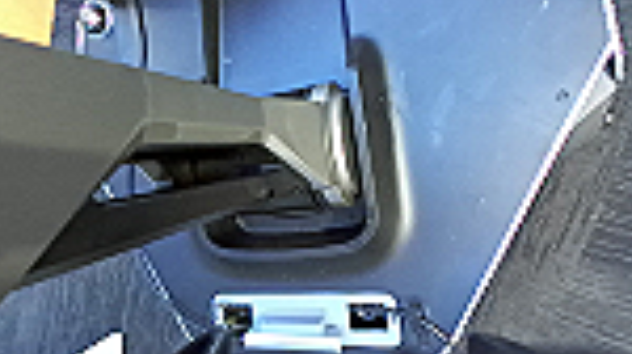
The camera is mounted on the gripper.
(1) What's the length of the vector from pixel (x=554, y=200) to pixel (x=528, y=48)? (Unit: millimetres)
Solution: 324
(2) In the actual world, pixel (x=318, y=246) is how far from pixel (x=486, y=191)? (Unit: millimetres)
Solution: 175
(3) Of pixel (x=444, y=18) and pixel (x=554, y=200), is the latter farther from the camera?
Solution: Yes
